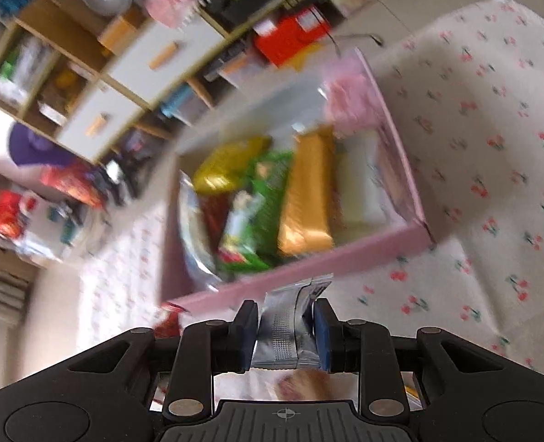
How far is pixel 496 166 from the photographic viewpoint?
20.9 cm

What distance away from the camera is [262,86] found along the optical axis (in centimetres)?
104.6

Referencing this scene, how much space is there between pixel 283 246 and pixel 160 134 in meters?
1.152

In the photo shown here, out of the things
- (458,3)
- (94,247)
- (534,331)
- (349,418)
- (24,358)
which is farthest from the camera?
(24,358)

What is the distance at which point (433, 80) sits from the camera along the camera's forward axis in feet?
0.896

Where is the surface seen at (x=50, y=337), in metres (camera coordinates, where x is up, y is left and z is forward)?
(-0.636, 1.238, 1.524)

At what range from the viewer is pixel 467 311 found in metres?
0.188

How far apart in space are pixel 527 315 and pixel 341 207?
14.6 cm

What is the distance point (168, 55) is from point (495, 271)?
103.8cm

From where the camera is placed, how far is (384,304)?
0.227 meters

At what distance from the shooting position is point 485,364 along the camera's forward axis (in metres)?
0.065

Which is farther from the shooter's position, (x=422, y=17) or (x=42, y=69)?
(x=42, y=69)

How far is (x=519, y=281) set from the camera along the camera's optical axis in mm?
172

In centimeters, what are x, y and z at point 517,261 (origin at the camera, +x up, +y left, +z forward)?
(-2.6, -15.7, 17.7)

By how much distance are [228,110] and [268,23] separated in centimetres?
32.7

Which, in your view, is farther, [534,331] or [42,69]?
[42,69]

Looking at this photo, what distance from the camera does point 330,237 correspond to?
21.9 centimetres
